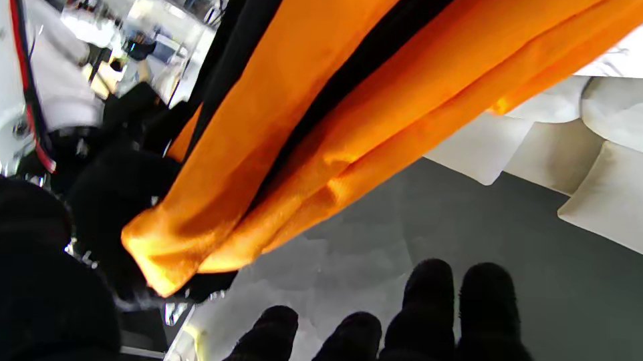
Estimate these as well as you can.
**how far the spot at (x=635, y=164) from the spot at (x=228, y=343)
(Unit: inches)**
37.9 inches

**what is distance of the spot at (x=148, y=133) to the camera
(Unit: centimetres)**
25.1 centimetres

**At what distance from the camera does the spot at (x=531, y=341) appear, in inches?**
21.5 inches

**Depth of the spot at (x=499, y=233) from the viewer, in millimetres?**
652 millimetres

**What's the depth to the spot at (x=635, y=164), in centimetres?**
58.0 centimetres

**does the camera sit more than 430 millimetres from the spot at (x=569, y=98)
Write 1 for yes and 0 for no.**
1

